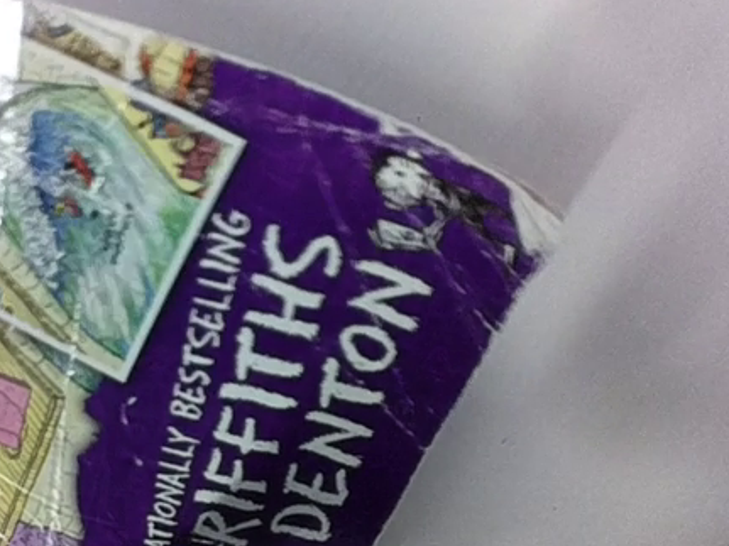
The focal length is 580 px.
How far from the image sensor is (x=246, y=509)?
0.262 ft

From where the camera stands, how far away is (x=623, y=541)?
0.358ft

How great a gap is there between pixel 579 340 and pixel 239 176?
7.8 centimetres

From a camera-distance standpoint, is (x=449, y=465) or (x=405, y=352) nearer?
(x=405, y=352)

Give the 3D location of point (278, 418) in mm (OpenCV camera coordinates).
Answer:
(-12, 21, 81)

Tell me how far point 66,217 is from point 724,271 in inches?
4.94

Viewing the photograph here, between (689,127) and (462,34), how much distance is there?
56 millimetres

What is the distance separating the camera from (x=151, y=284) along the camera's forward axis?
0.259 ft

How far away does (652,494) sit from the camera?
0.109 meters

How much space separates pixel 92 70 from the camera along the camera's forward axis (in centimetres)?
8.0

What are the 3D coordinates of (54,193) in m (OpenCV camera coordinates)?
(-0.046, -0.013, 0.079)

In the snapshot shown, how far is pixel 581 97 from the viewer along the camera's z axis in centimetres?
12.2

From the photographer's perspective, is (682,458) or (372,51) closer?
(682,458)

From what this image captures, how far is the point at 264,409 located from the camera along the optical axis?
8.0cm

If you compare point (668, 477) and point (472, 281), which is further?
point (668, 477)

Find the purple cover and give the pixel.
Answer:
[188, 347]

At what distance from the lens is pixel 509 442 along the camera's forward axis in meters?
0.119

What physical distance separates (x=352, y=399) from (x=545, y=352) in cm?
5.5
